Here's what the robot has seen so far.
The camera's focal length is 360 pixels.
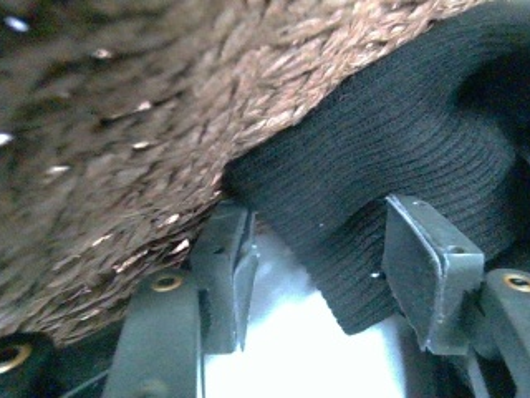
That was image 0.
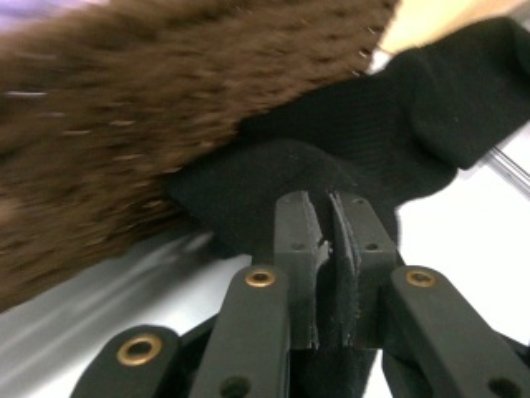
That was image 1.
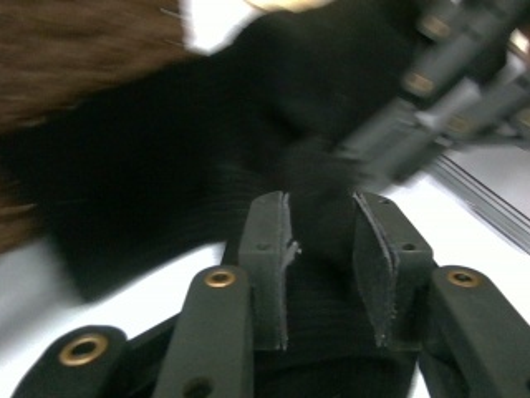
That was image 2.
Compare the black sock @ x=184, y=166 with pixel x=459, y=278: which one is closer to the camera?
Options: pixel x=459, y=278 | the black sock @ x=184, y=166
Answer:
pixel x=459, y=278
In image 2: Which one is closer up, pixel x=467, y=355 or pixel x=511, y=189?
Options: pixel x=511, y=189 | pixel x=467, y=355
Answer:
pixel x=467, y=355
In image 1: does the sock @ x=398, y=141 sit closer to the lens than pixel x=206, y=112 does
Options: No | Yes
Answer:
No
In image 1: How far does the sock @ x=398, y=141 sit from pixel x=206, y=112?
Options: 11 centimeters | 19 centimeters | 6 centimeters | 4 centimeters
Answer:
11 centimeters
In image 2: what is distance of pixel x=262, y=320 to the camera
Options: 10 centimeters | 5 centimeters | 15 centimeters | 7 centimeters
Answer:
7 centimeters
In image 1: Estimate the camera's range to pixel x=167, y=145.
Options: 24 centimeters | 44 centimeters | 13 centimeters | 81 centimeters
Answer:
13 centimeters
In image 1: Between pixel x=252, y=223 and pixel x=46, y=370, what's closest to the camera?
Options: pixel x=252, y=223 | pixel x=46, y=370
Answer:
pixel x=252, y=223
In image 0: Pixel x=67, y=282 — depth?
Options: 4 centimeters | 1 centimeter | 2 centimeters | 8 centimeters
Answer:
8 centimeters
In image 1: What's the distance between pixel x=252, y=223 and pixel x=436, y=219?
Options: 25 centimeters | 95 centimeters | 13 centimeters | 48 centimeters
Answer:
13 centimeters
